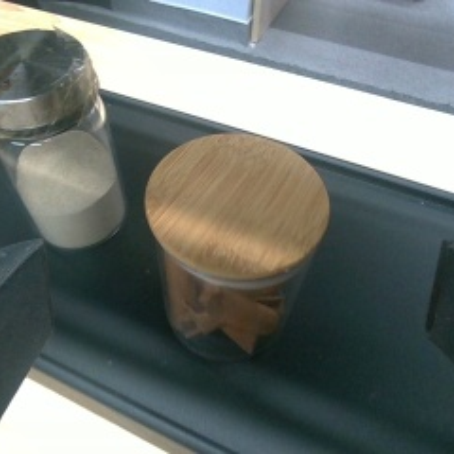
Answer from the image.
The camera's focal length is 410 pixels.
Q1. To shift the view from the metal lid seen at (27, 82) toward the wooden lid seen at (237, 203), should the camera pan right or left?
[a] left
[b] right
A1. b

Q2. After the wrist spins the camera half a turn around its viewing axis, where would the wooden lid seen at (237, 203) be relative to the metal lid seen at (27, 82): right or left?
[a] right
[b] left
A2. b

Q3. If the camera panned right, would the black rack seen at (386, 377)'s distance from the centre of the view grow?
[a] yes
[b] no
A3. b

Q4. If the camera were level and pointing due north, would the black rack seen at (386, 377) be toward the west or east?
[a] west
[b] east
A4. b

